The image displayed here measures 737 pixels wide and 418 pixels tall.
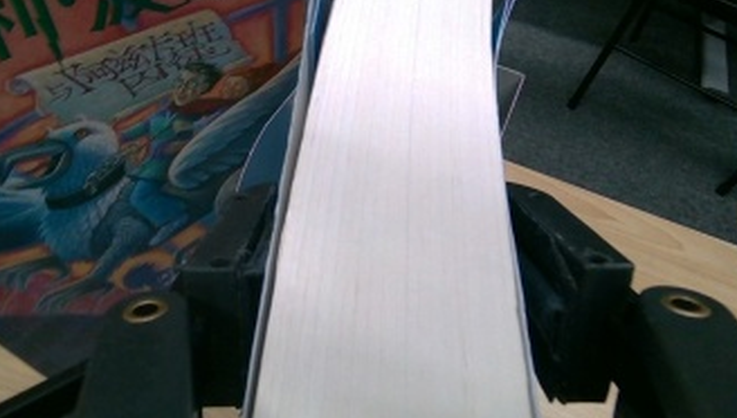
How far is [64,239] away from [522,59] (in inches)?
59.31

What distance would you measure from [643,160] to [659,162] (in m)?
0.04

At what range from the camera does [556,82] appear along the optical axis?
1.46 metres

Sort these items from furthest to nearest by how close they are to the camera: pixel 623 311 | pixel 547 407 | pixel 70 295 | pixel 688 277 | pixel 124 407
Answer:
pixel 688 277 > pixel 547 407 > pixel 70 295 > pixel 623 311 > pixel 124 407

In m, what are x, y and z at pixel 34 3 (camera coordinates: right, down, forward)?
(-0.098, -0.060, 0.135)

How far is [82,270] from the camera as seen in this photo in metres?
0.21

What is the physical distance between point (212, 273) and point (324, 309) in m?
0.02

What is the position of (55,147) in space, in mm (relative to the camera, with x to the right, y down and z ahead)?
(-113, -22, 169)

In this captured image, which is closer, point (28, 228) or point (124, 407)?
point (124, 407)

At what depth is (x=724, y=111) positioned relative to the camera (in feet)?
4.79

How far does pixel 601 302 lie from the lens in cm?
7.3

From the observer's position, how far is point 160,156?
207 millimetres

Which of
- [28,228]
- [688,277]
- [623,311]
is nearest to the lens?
[623,311]

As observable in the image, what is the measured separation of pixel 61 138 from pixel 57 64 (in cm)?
2.9

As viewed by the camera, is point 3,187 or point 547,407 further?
point 547,407

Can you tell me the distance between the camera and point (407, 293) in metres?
0.07

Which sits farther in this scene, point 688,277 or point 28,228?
point 688,277

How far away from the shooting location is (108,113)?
176 millimetres

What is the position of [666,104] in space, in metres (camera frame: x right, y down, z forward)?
(0.868, -0.307, 1.448)

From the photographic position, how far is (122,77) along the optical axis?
0.17 metres

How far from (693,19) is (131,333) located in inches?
76.40

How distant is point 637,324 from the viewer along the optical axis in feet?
0.23

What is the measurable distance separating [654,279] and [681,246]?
4.2 centimetres
